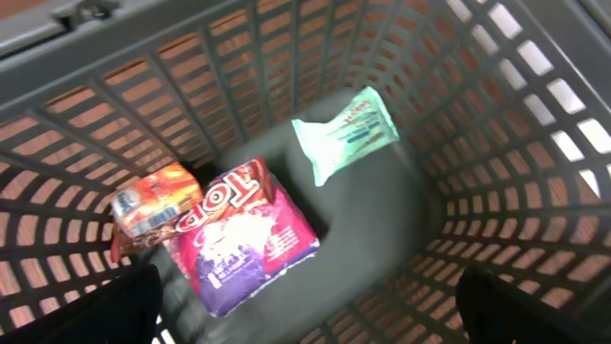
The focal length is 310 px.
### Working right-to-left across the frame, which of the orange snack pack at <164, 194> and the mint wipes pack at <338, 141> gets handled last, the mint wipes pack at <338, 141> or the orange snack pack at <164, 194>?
the orange snack pack

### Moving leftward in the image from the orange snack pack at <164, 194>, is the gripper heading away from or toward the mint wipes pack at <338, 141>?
away from

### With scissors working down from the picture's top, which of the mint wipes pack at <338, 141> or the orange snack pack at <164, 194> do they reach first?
the mint wipes pack

